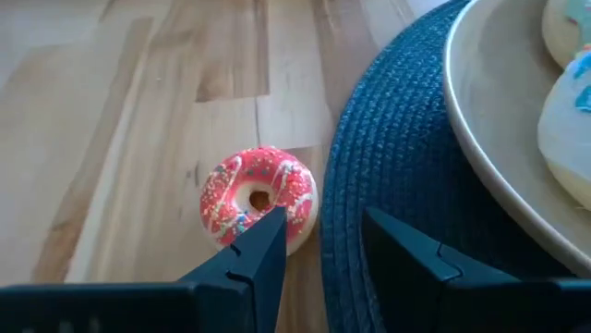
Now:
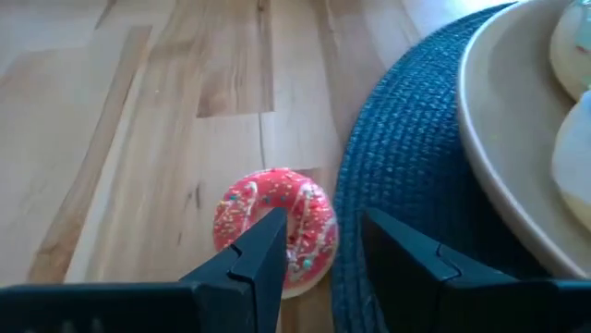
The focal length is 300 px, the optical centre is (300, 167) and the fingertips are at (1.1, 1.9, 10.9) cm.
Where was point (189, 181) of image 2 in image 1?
[188, 162]
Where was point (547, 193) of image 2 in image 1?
[533, 163]
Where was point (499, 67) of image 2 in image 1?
[489, 43]
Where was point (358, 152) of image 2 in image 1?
[350, 129]
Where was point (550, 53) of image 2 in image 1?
[542, 25]
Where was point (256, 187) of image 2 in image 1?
[240, 161]
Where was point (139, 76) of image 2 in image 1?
[141, 65]
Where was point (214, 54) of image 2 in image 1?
[212, 42]
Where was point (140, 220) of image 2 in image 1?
[143, 197]
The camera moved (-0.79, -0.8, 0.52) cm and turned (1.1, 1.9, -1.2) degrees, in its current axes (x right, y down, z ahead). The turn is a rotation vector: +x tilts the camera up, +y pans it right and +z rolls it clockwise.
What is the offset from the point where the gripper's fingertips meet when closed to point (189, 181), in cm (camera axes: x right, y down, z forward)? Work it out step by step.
Same point in image 1: (188, 162)
Lens distortion: small
With the camera's turn undone = (188, 162) rotated by (-1.1, -1.9, 1.2) degrees = (177, 165)
Disparity in y = 165 - 181 = -16 px
Pixels from centre = 165 - 167 = -2 px
Depth = (focal length · move down - pixels from centre · move ahead) / disparity = (300 · (-0.8) - (-2) · 0.52) / (-16) = (-240 - (-1.04)) / (-16) = -238.96 / (-16) = 14.9 cm
Right of the camera = (x - centre x) · depth / focal length = (189 - 300) · 14.9 / 300 = -5.5 cm
Down from the camera = (y - centre y) · depth / focal length = (181 - 167) · 14.9 / 300 = 0.7 cm
From the fingertips = (right, down, depth) - fingertips = (-5.5, 0.7, 14.9) - (1.1, 1.9, 10.9) = (-6.6, -1.2, 4.0) cm
Would closing now pinch that exact spot? no
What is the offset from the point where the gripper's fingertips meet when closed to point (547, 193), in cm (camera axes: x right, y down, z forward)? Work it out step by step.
Same point in image 1: (533, 163)
Lens distortion: small
With the camera's turn undone = (533, 163) rotated by (-1.1, -1.9, 1.2) degrees = (517, 173)
Disparity in x = 517 - 547 = -30 px
Pixels from centre = 517 - 300 = 217 px
Depth = (focal length · move right - pixels from centre · move ahead) / disparity = (300 · (-0.79) - 217 · 0.52) / (-30) = (-237 - 112.84) / (-30) = -349.84 / (-30) = 11.7 cm
Right of the camera ≈ 9.8 cm
Down from the camera ≈ 1.0 cm
From the fingertips = (right, down, depth) - fingertips = (9.8, 1.0, 11.7) - (1.1, 1.9, 10.9) = (8.7, -0.9, 0.8) cm
Would closing now pinch that exact spot? no
